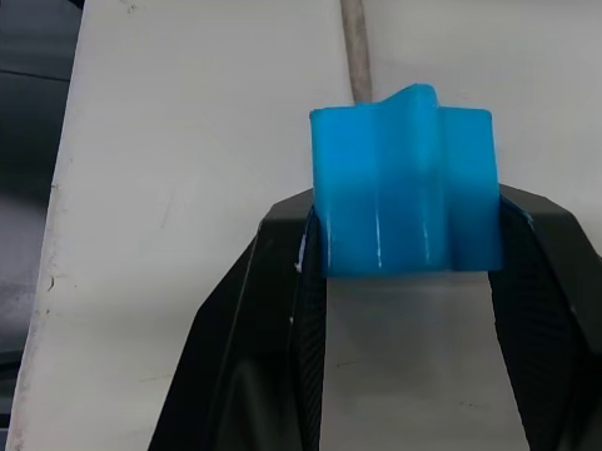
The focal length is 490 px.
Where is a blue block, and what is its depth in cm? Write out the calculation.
Pixel: (404, 176)
Edge pixels: (401, 90), (409, 274)
Size in the image = √((409 - 401)² + (274 - 90)²) = 184 px
Actual size ≈ 3.0 cm
Distance = focal length × actual size / size in the image = 490 × 3.0 / 184 = 8.0 cm
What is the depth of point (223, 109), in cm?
10.4
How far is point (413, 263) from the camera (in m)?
0.077
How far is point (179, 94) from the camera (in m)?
0.104
